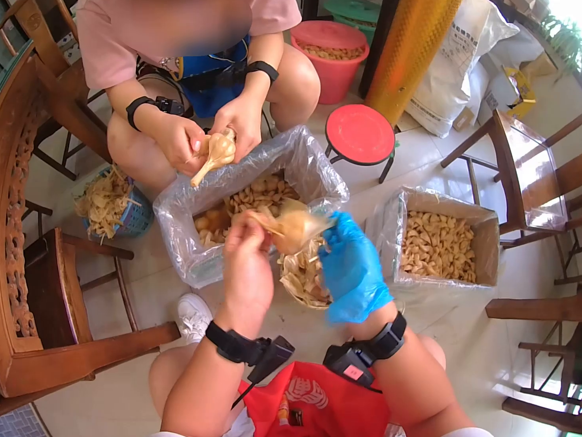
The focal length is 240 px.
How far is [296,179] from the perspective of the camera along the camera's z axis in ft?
2.209

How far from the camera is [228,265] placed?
0.277 m

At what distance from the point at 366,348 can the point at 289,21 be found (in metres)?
0.558

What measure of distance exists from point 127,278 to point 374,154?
0.958 metres

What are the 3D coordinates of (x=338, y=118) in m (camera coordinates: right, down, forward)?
(0.152, -0.315, 0.710)

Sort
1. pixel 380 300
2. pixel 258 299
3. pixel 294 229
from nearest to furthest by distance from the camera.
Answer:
pixel 380 300
pixel 258 299
pixel 294 229

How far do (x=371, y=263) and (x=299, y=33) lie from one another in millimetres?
893

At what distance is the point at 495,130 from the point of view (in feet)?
1.782

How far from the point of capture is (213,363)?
236 mm

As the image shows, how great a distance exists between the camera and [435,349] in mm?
315

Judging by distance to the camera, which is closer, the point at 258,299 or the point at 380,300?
the point at 380,300

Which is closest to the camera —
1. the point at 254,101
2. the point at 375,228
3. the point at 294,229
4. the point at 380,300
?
the point at 380,300

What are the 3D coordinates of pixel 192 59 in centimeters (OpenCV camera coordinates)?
(-21.9, -35.0, 42.1)

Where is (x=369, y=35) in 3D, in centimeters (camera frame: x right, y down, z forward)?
(33.9, -78.0, 77.8)

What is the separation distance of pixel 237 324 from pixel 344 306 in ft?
0.399

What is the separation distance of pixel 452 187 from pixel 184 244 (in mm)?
1071

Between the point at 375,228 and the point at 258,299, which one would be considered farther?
the point at 375,228

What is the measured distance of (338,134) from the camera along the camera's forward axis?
69.0 centimetres

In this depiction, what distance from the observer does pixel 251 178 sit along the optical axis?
62.0 centimetres

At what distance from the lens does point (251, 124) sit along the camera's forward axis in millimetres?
349

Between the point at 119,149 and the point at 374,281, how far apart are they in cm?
52.9

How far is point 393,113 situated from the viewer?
31.12 inches
